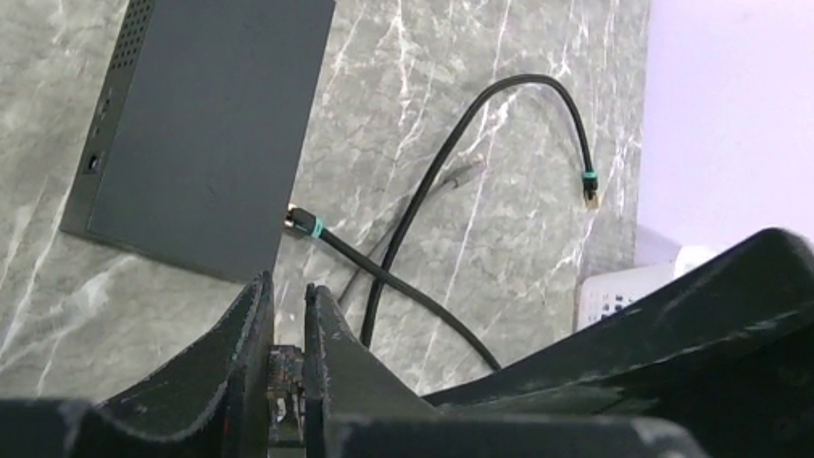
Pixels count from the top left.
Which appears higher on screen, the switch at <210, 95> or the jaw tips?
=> the switch at <210, 95>
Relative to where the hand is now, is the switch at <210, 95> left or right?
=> left
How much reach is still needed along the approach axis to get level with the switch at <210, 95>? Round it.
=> around 0.14 meters
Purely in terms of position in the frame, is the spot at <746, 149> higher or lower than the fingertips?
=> higher
